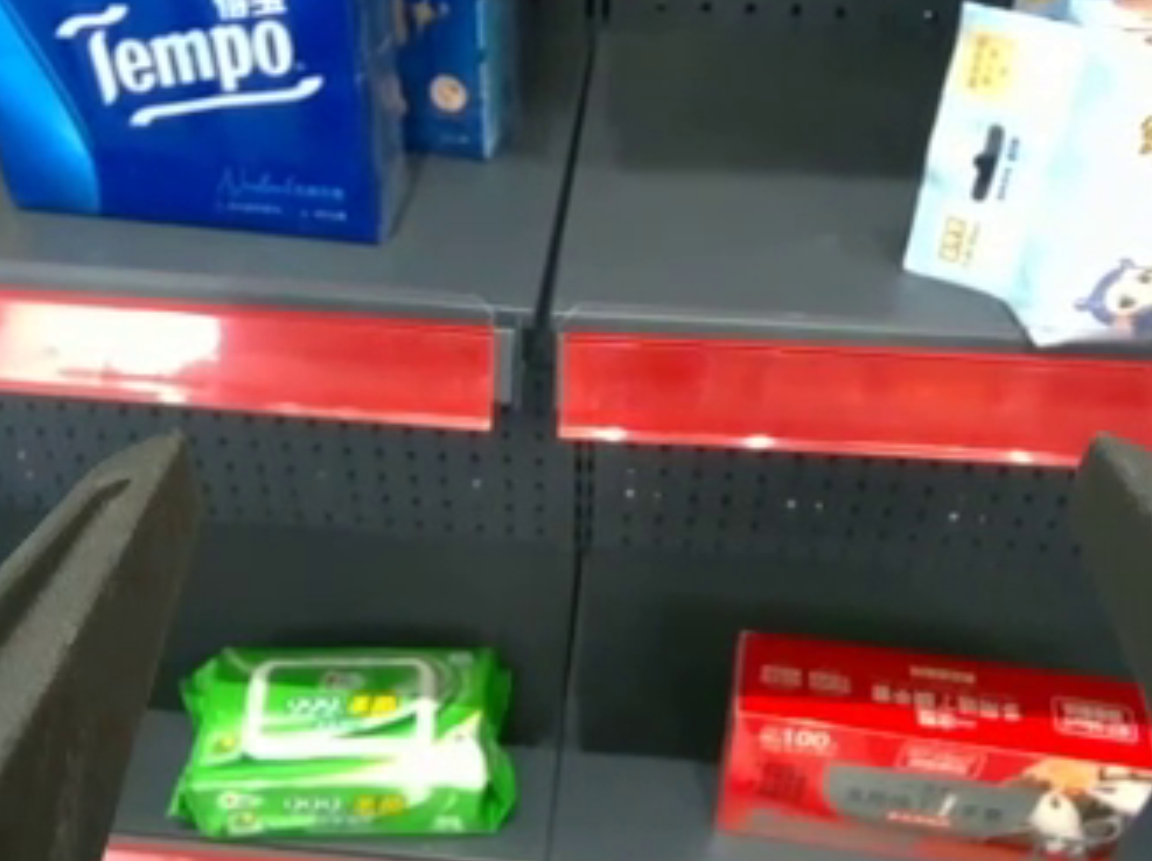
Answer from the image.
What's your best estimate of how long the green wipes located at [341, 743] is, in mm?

I make the green wipes located at [341, 743] about 179 mm.

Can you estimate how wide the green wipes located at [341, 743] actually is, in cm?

About 11.1 cm, judging by the image.

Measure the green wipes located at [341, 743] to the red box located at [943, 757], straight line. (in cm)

Looks like 34.1 cm.

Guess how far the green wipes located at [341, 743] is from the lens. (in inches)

Depth: 26.1 in.

